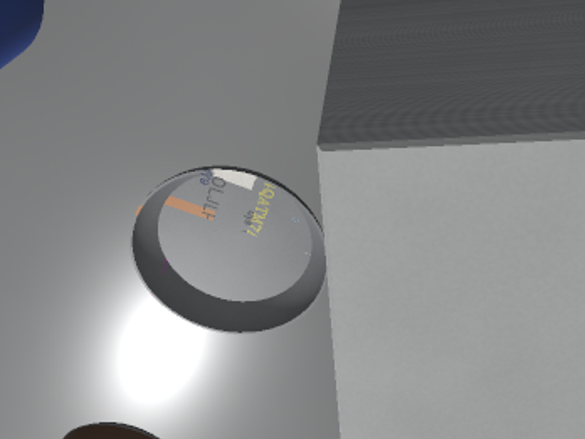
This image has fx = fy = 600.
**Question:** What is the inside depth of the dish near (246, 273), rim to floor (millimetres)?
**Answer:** 11 mm

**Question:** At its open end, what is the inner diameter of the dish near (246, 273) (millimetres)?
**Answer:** 68 mm

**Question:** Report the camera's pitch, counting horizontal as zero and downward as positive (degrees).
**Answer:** 57°

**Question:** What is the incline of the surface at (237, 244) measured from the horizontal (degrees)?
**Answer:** 0°

